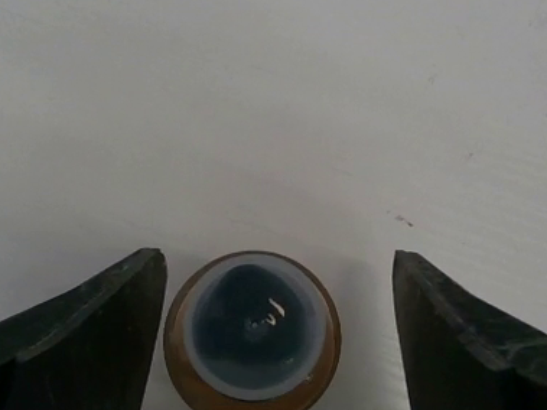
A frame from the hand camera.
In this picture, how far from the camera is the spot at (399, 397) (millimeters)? 164mm
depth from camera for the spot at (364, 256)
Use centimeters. 17.5cm
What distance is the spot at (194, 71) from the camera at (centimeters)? 19.0cm
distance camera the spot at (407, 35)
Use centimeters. 19.6cm
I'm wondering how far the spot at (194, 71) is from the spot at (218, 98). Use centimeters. 1.3cm
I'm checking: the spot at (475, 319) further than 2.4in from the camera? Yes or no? yes
